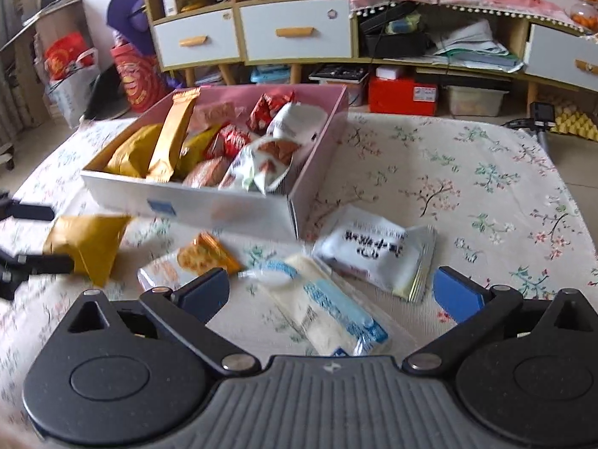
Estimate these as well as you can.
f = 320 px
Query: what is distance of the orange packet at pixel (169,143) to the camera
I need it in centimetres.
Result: about 27.5 cm
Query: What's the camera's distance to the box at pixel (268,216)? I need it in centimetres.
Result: about 22.0 cm
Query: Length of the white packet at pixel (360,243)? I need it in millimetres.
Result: about 83 mm
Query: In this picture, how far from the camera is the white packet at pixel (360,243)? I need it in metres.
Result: about 0.213 m
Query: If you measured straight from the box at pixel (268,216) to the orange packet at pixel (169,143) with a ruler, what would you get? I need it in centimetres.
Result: about 14.1 cm
